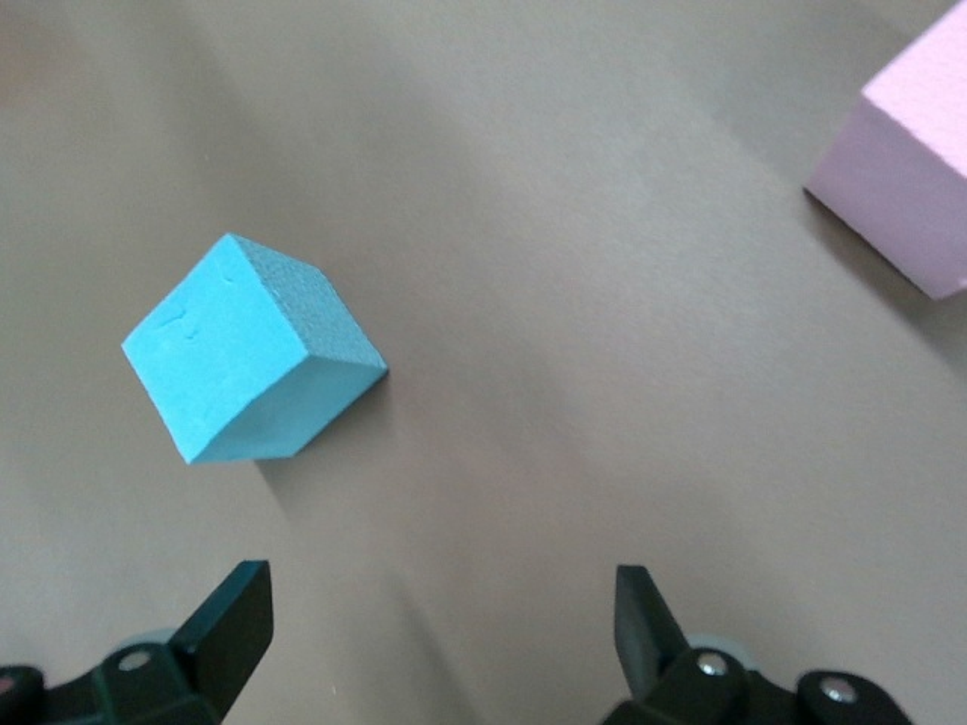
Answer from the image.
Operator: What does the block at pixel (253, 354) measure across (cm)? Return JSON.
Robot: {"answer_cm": 8.9}
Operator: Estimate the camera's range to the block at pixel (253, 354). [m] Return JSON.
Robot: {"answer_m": 0.204}
